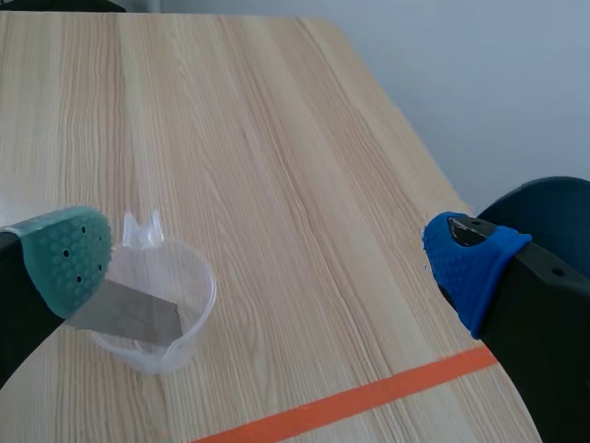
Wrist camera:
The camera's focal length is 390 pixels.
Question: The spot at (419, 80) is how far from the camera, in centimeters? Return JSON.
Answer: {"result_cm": 84.3}

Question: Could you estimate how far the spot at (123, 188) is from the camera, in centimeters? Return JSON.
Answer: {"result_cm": 43.7}

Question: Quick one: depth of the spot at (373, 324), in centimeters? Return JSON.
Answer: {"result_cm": 38.1}

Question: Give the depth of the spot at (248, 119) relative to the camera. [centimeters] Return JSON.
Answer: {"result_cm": 53.8}

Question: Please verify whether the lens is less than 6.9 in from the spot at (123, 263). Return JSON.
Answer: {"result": false}

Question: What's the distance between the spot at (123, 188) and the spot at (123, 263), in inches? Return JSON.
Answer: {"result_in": 3.8}

